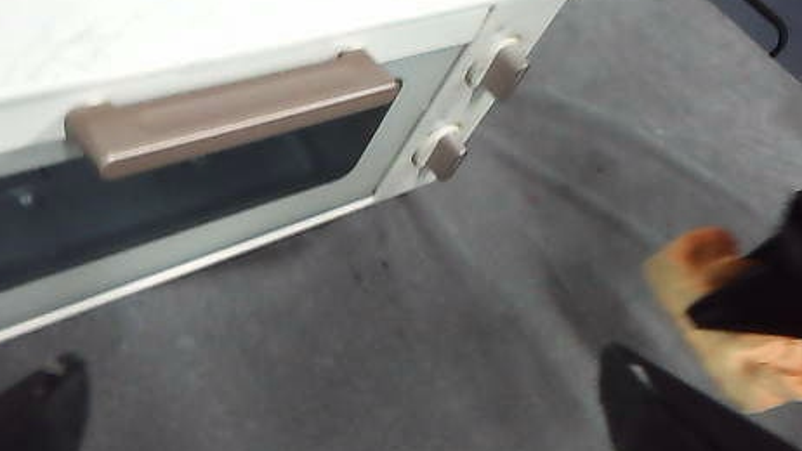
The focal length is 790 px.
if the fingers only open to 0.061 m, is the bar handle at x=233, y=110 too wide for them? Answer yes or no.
No.
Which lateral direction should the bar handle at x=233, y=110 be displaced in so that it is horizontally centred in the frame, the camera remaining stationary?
Right.
